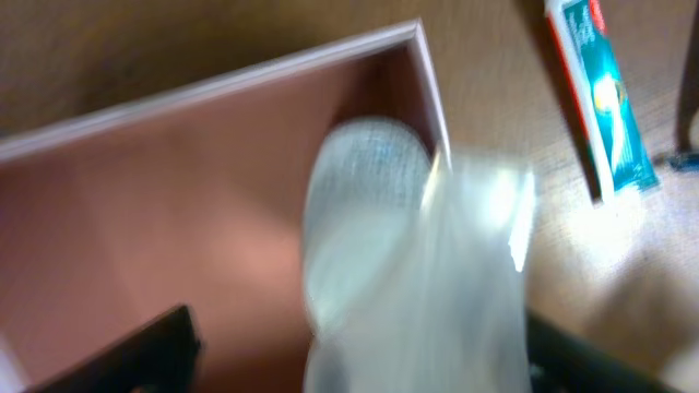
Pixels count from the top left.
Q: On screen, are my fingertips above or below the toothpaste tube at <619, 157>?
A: In the photo, the fingertips are below the toothpaste tube at <619, 157>.
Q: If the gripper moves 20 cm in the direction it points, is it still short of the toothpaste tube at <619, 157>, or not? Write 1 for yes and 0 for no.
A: 0
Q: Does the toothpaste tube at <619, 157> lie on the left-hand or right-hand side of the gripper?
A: It's right for the toothpaste tube at <619, 157>.
